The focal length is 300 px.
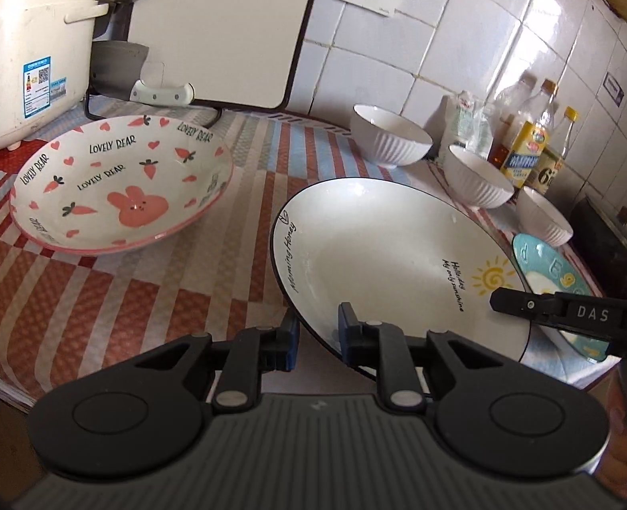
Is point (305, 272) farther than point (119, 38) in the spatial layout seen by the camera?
No

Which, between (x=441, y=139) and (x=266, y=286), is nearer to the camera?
(x=266, y=286)

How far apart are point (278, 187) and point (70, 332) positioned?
220mm

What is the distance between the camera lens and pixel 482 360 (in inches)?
2.97

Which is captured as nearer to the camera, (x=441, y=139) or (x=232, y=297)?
(x=232, y=297)

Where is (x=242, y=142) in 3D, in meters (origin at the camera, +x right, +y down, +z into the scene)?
(-0.084, -0.133, 0.330)

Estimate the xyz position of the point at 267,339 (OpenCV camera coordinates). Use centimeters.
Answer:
(-1.6, 2.9, 9.8)

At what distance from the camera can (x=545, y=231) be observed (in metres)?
0.35

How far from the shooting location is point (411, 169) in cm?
41.5

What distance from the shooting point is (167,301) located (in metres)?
0.17

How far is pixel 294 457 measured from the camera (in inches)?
1.79

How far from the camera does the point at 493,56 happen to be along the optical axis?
0.37 m

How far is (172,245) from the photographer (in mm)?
197

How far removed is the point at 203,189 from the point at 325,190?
0.325ft

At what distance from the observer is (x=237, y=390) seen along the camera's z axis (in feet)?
0.21

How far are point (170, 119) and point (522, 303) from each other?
0.35 m

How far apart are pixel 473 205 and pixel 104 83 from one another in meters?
0.60

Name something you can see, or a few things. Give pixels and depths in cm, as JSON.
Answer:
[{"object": "sun plate", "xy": [393, 260], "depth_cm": 22.9}]
